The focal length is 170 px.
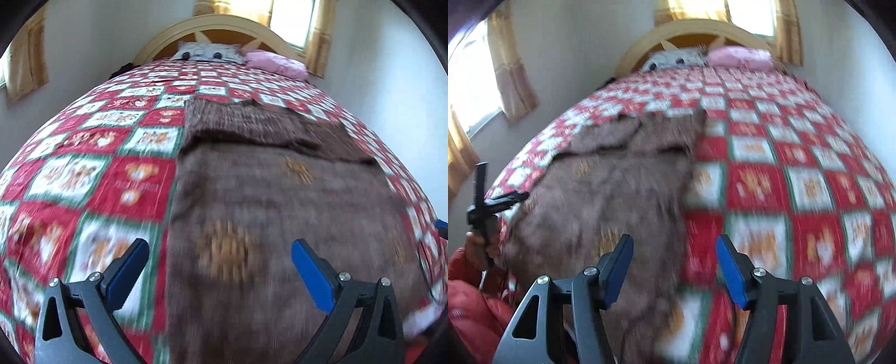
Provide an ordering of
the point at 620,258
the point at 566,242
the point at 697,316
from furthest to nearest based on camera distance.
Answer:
the point at 566,242
the point at 697,316
the point at 620,258

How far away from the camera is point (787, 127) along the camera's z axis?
361mm

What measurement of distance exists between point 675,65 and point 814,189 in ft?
5.008

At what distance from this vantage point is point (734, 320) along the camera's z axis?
126 millimetres

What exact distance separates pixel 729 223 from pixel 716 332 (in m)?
0.129

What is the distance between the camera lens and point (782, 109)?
44.4 centimetres

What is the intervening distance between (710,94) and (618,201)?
1.815ft

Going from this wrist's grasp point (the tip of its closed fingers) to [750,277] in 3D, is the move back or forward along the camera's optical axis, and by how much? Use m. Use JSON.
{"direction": "back", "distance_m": 0.061}

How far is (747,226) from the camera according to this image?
0.191 m

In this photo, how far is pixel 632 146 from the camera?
1.189 ft

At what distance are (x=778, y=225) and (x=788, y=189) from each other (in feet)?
0.227

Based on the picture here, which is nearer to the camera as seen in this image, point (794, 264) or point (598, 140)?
point (794, 264)

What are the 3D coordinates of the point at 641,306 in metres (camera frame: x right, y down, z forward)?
(-0.034, 0.119, 0.148)

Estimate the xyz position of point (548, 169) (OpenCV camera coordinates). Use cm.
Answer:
(-34.2, -6.4, 37.6)

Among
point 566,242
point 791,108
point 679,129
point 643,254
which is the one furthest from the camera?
point 791,108

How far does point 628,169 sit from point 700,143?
145 mm

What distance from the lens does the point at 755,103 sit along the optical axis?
1.598 ft

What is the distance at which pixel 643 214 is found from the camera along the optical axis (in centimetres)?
22.7

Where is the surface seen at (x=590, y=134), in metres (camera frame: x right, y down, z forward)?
(-0.250, -0.174, 0.453)

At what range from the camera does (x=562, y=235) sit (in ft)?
0.738

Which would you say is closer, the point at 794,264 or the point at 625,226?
the point at 794,264

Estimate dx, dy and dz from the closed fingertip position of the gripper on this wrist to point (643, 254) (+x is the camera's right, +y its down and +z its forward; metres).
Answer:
(-0.036, 0.037, 0.062)

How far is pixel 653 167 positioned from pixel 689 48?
5.499 ft

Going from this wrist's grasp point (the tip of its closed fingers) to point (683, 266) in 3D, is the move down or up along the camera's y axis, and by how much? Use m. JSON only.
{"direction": "down", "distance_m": 0.045}

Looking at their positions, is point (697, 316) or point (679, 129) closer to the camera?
point (697, 316)

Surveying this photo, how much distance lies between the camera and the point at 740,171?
252mm

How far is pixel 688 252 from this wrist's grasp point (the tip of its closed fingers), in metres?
0.066
